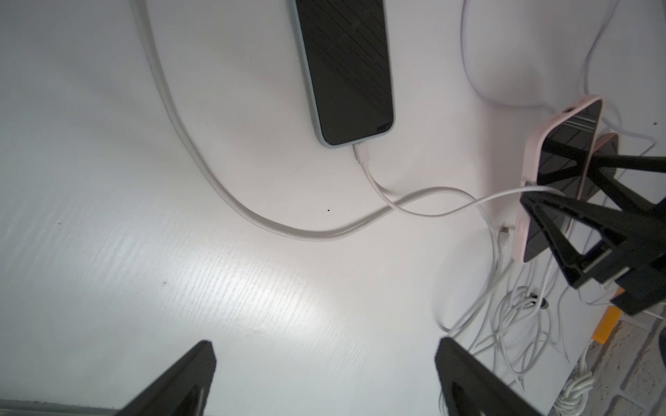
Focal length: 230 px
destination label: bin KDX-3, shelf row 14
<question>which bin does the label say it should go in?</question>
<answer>bin KDX-3</answer>
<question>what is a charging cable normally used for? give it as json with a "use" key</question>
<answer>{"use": "supplying power to a device to charge its battery"}</answer>
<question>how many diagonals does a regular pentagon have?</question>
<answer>a regular pentagon has five diagonals.</answer>
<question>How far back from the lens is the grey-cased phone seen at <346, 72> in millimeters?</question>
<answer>approx. 182 mm</answer>
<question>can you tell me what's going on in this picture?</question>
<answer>a few phones and a tangle of white cables are on a white surface, with black gripper parts showing at the edges.</answer>
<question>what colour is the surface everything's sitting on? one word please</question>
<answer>white</answer>
